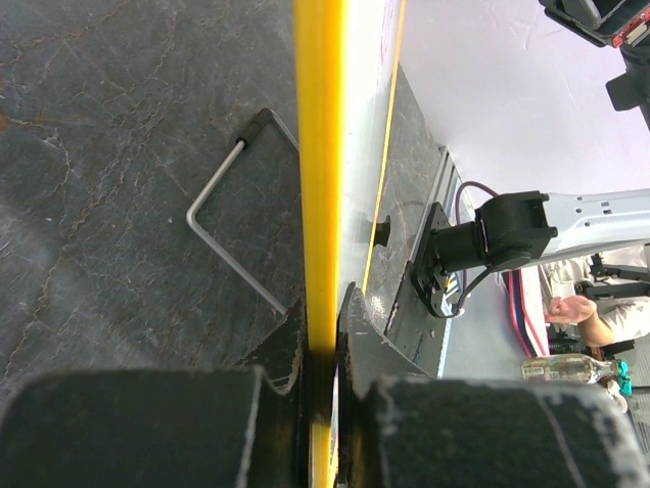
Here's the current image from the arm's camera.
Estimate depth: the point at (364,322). roughly 10.8 cm
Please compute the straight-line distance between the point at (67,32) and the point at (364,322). roughly 22.3 cm
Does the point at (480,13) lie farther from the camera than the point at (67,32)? yes
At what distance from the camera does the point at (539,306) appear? roughly 104.4 cm
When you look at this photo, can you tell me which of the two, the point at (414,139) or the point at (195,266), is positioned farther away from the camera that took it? the point at (414,139)
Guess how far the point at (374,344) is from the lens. roughly 9.5 cm
